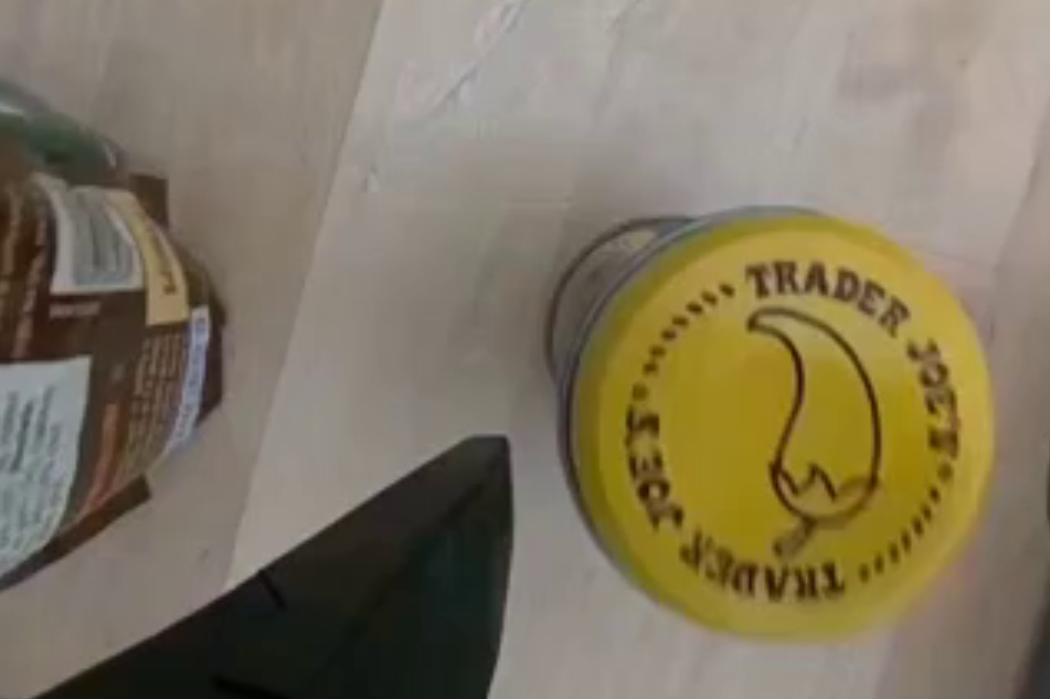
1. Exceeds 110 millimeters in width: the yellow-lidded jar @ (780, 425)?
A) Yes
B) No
B
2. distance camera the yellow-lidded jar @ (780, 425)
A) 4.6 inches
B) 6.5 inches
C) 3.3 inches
A
